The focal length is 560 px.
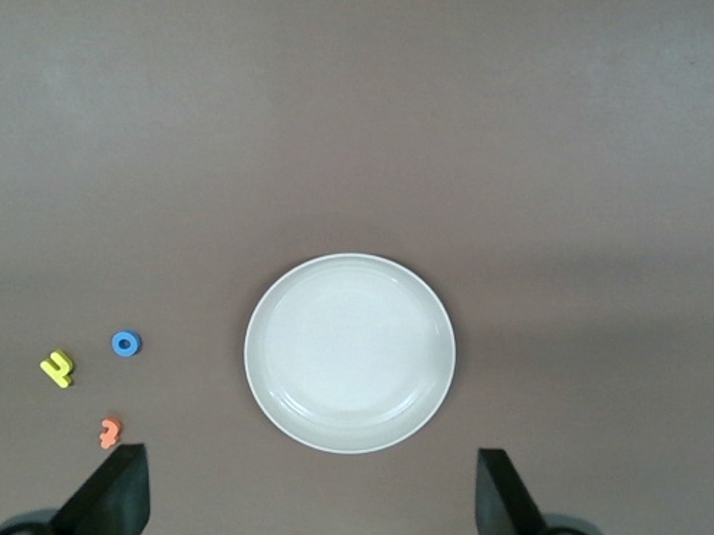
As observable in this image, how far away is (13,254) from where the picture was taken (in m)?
0.53

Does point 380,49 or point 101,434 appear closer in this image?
point 380,49

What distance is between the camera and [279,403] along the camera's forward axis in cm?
54.8

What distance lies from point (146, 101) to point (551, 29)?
37.2 centimetres

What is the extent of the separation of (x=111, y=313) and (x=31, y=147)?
172mm

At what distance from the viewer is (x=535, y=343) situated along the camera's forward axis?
21.63 inches

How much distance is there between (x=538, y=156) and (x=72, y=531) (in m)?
0.49

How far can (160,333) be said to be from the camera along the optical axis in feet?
1.79

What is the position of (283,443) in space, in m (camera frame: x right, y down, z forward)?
(-0.075, 0.179, 0.570)

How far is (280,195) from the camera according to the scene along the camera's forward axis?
52.1 cm

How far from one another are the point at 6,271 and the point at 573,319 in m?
0.55

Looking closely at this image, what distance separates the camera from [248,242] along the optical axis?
1.739 ft

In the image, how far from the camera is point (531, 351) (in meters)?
0.55

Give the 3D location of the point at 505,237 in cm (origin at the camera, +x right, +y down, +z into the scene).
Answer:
(14.1, -2.9, 52.9)

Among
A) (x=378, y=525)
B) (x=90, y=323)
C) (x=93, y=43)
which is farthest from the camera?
(x=378, y=525)

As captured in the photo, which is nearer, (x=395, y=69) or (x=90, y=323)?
(x=395, y=69)

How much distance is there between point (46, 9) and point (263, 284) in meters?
0.31

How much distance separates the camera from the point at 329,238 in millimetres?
529

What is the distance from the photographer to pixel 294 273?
1.687 ft

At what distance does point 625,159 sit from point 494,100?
0.14m

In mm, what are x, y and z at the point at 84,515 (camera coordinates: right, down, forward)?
(-56, 51, 115)

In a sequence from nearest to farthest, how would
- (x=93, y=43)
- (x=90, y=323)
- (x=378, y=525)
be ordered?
(x=93, y=43) < (x=90, y=323) < (x=378, y=525)

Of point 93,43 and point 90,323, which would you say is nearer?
point 93,43
